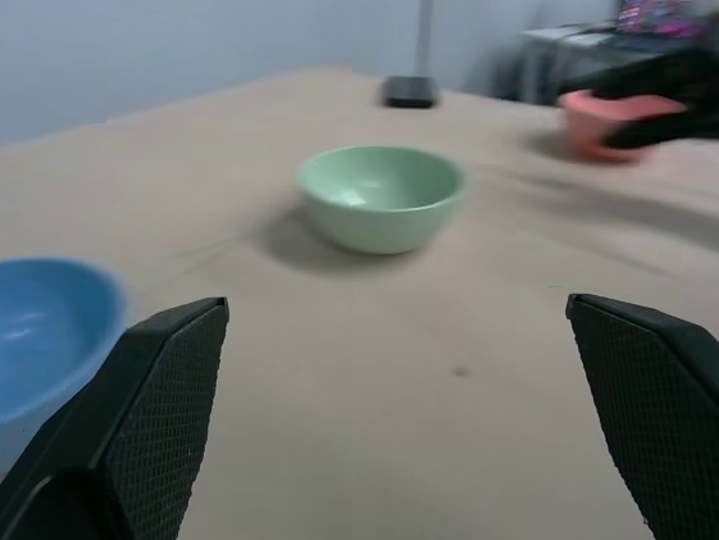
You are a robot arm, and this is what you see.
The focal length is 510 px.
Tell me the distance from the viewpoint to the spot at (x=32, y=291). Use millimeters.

about 278 millimeters

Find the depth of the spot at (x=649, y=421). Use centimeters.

about 7.5 centimeters

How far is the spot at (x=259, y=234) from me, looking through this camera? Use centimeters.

about 41.2 centimeters

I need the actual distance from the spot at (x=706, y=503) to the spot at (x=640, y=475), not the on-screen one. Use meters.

about 0.014 meters

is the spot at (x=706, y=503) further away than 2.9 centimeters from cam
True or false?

true

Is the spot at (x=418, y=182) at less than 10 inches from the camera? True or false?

false

